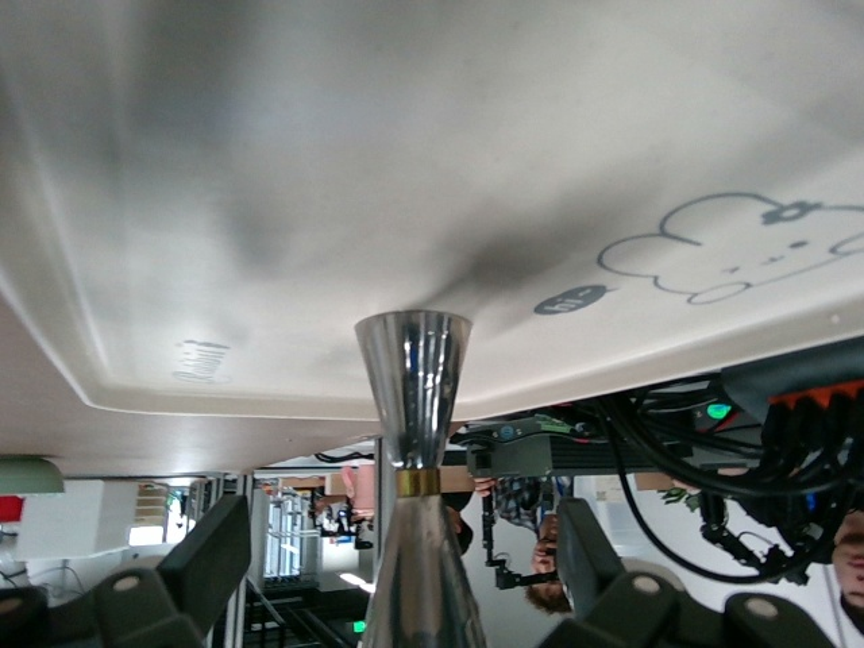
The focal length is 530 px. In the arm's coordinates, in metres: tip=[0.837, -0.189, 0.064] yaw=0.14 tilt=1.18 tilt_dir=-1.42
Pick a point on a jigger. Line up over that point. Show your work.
Jigger: pixel (416, 459)
Spot straight below the gripper: (402, 509)
Offset right in the picture ≈ 0.004 m
Offset up in the picture ≈ 0.002 m
Picture right, in the arm's axes = (cos(yaw), sin(yaw)) = (cos(0.14), sin(0.14)) = (0.990, 0.140)
Picture up, in the arm's axes = (-sin(yaw), cos(yaw)) = (-0.140, 0.990)
Move = offset right × picture right + offset up × picture up = 0.004 × (0.990, 0.140) + 0.002 × (-0.140, 0.990) = (0.004, 0.003) m
Target = tip + move = (0.837, -0.189) + (0.004, 0.003) = (0.841, -0.186) m
Length of the move = √(0.004² + 0.003²) = 0.005 m
Already lined up (within 0.02 m)? 0.005 < 0.02, so yes
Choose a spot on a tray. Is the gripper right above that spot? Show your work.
Tray: pixel (269, 203)
Spot straight below the gripper: (402, 509)
Offset right in the picture ≈ -0.018 m
Offset up in the picture ≈ 0.085 m
Picture right, in the arm's axes = (cos(yaw), sin(yaw)) = (cos(0.14), sin(0.14)) = (0.990, 0.140)
Picture up, in the arm's axes = (-sin(yaw), cos(yaw)) = (-0.140, 0.990)
Move = offset right × picture right + offset up × picture up = -0.018 × (0.990, 0.140) + 0.085 × (-0.140, 0.990) = (-0.030, 0.082) m
Target = tip + move = (0.837, -0.189) + (-0.030, 0.082) = (0.807, -0.107) m
Length of the move = √((-0.030)² + 0.082²) = 0.087 m
Lined up (within 0.02 m)? 0.087 ≥ 0.02, so no
